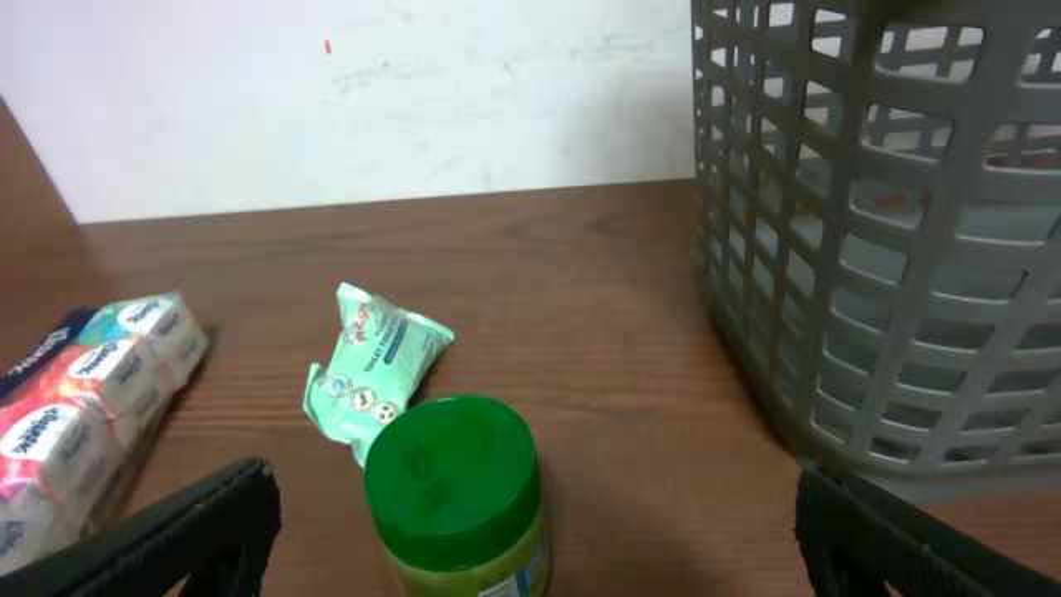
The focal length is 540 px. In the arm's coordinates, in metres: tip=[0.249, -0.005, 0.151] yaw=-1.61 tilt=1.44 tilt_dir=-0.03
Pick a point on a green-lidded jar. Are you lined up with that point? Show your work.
Green-lidded jar: at (451, 466)
Where the gripper would land, going straight down: below the image
Gap right in the image ≈ -0.036 m
Gap up in the image ≈ 0.073 m
Image right, in the arm's axes = (cos(yaw), sin(yaw)) = (cos(-1.61), sin(-1.61)) = (-0.039, -0.999)
Image up, in the arm's axes = (-sin(yaw), cos(yaw)) = (0.999, -0.039)
Move = gap right × image right + gap up × image up = -0.036 × (-0.039, -0.999) + 0.073 × (0.999, -0.039) = (0.074, 0.033) m
New position = tip + move = (0.249, -0.005) + (0.074, 0.033) = (0.323, 0.028) m
Length of the move = √(0.074² + 0.033²) = 0.081 m
Lined up (within 0.02 m)? 0.081 ≥ 0.02, so no
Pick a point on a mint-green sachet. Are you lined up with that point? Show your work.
Mint-green sachet: at (392, 342)
Where the gripper would land, going straight down: below the image
Gap right in the image ≈ -0.098 m
Gap up in the image ≈ 0.205 m
Image right, in the arm's axes = (cos(yaw), sin(yaw)) = (cos(-1.61), sin(-1.61)) = (-0.039, -0.999)
Image up, in the arm's axes = (-sin(yaw), cos(yaw)) = (0.999, -0.039)
Move = gap right × image right + gap up × image up = -0.098 × (-0.039, -0.999) + 0.205 × (0.999, -0.039) = (0.209, 0.090) m
New position = tip + move = (0.249, -0.005) + (0.209, 0.090) = (0.458, 0.085) m
Length of the move = √(0.209² + 0.090²) = 0.228 m
Lined up (within 0.02 m)? 0.228 ≥ 0.02, so no
